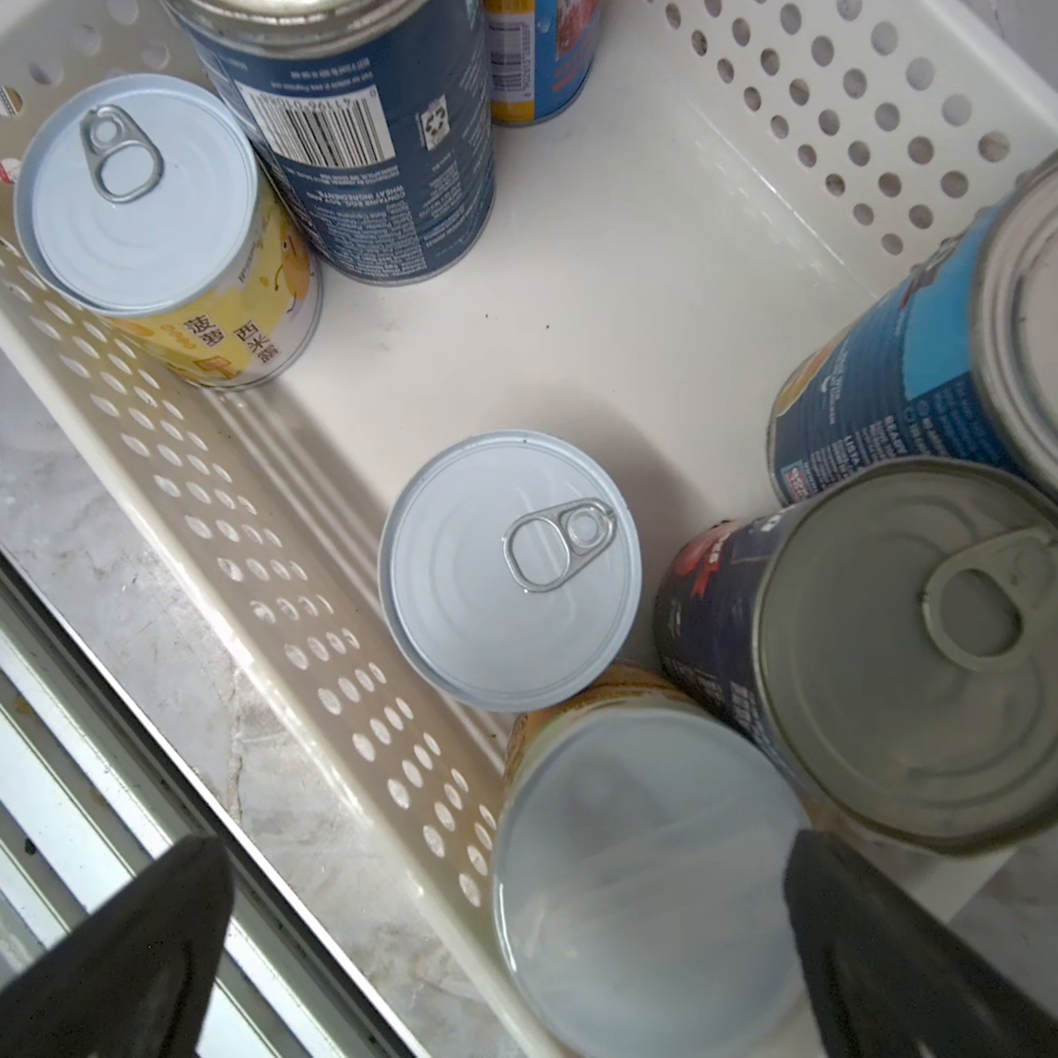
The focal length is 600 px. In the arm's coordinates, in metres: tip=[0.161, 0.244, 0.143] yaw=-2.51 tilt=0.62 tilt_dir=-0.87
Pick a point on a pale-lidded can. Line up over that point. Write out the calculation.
Pale-lidded can: pixel (886, 626)
Going straight down, the gripper lands at: (524, 791)
Offset right in the picture ≈ 0.075 m
Offset up in the picture ≈ 0.036 m
Picture right, in the arm's axes = (cos(yaw), sin(yaw)) = (cos(-2.51), sin(-2.51)) = (-0.807, -0.590)
Picture up, in the arm's axes = (-sin(yaw), cos(yaw)) = (0.590, -0.807)
Move = offset right × picture right + offset up × picture up = 0.075 × (-0.807, -0.590) + 0.036 × (0.590, -0.807) = (-0.039, -0.073) m
New position = tip + move = (0.161, 0.244) + (-0.039, -0.073) = (0.122, 0.171) m
Length of the move = √((-0.039)² + (-0.073)²) = 0.083 m
Lined up before moving (within 0.02 m)? 0.083 ≥ 0.02, so no
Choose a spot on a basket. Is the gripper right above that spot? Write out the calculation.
Basket: pixel (774, 148)
Going straight down, the gripper lands at: (524, 791)
Offset right in the picture ≈ 0.093 m
Offset up in the picture ≈ 0.207 m
Picture right, in the arm's axes = (cos(yaw), sin(yaw)) = (cos(-2.51), sin(-2.51)) = (-0.807, -0.590)
Picture up, in the arm's axes = (-sin(yaw), cos(yaw)) = (0.590, -0.807)
Move = offset right × picture right + offset up × picture up = 0.093 × (-0.807, -0.590) + 0.207 × (0.590, -0.807) = (0.047, -0.222) m
New position = tip + move = (0.161, 0.244) + (0.047, -0.222) = (0.208, 0.022) m
Length of the move = √(0.047² + (-0.222)²) = 0.227 m
Lined up (within 0.02 m)? 0.227 ≥ 0.02, so no
